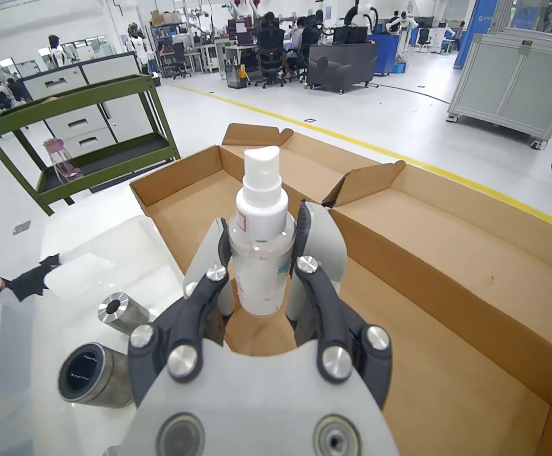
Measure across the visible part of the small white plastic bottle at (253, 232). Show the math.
True size ≈ 3.5 cm
Edge pixels: (229, 235), (294, 228)
Size in the image = sqrt((294 - 229)^2 + (235 - 228)^2) = 65 px
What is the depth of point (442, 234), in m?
0.276
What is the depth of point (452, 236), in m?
0.276
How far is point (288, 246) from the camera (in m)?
0.110
